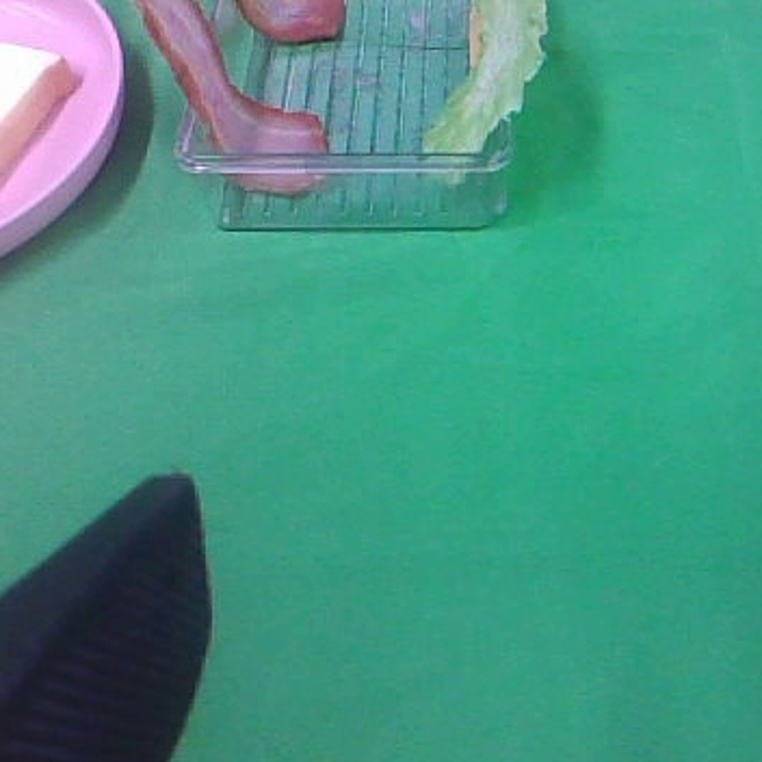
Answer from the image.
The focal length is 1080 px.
The axial distance from the jaws to the bacon at 291,14 is 43.6 centimeters.
Aligning the TCP with the bacon at 291,14 requires a shift to the left.
